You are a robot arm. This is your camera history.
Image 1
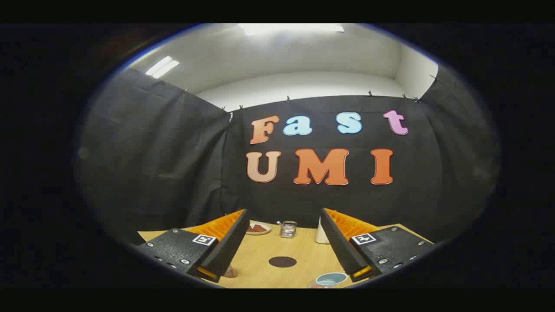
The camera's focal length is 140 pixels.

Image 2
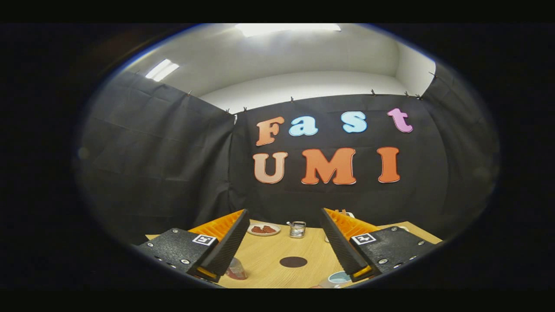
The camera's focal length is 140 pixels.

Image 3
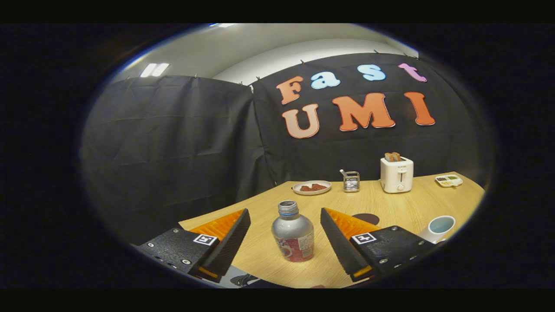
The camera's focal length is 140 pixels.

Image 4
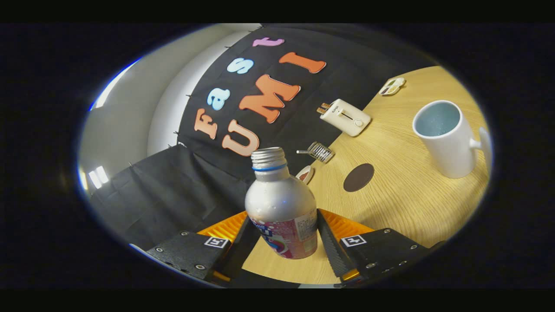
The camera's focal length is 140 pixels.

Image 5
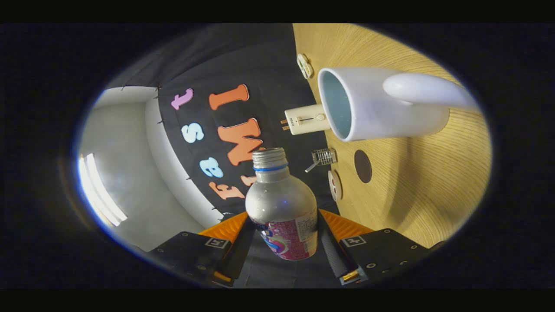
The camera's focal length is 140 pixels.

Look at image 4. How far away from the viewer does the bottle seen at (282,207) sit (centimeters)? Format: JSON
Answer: {"answer_cm": 10.1}
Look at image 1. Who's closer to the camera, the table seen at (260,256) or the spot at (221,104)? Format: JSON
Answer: {"answer": "table seen at (260,256)"}
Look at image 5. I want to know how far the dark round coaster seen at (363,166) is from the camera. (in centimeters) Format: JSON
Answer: {"answer_cm": 36.3}
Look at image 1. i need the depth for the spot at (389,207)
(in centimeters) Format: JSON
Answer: {"answer_cm": 70.1}
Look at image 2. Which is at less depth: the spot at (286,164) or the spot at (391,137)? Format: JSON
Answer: {"answer": "spot at (391,137)"}
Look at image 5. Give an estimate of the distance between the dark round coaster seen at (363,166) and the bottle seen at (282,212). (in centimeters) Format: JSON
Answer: {"answer_cm": 35.5}
